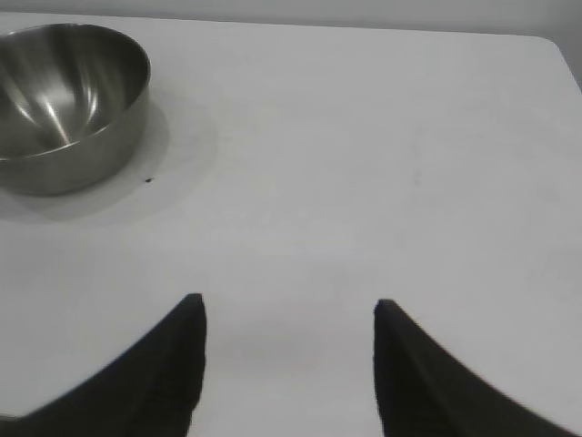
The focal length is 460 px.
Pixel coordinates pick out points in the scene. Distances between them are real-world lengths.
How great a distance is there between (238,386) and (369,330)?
105mm

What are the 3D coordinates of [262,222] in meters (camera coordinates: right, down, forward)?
(-0.029, 0.013, 0.428)

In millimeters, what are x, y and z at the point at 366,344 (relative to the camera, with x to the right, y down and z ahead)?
(54, 101, 347)

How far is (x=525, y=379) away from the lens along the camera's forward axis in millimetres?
328

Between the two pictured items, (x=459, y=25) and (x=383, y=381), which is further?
(x=459, y=25)

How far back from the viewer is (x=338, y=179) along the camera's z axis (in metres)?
0.46

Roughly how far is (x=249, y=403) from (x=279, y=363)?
34 millimetres

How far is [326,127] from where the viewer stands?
51.9cm

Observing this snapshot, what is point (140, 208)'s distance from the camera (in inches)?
17.47

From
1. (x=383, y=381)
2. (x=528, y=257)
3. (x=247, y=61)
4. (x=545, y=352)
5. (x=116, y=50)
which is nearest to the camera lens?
(x=383, y=381)

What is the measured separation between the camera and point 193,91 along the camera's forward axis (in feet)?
1.87

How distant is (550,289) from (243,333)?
9.68 inches

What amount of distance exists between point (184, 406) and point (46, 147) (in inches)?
18.46

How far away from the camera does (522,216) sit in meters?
0.43

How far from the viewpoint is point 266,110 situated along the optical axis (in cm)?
54.1

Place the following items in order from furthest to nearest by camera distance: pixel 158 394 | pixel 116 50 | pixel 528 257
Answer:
pixel 116 50 > pixel 528 257 > pixel 158 394

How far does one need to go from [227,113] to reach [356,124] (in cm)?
14.8

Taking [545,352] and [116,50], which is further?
[116,50]

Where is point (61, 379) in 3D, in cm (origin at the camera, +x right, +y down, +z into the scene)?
(-16.6, 12.2, 33.6)

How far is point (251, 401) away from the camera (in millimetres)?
322

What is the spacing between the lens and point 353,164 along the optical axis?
477mm

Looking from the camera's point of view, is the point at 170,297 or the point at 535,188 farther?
the point at 535,188

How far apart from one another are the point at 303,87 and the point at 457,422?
53.1 cm
